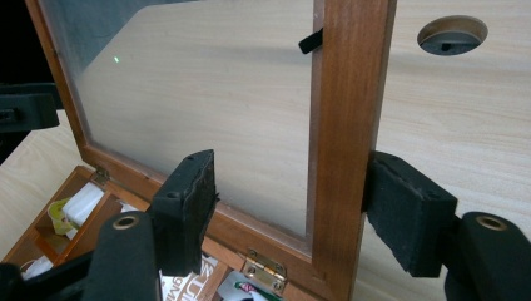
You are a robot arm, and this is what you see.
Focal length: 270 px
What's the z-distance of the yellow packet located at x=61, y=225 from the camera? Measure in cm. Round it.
24
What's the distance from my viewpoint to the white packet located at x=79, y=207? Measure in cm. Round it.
23
